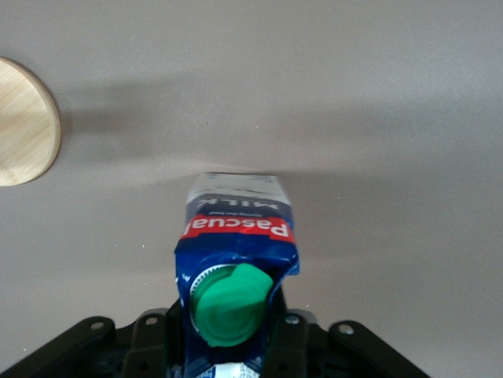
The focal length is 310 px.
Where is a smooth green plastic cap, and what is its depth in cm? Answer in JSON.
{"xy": [229, 305], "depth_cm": 11.3}
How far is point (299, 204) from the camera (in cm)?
30.4
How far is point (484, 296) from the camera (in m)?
0.327
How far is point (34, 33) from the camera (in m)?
0.269
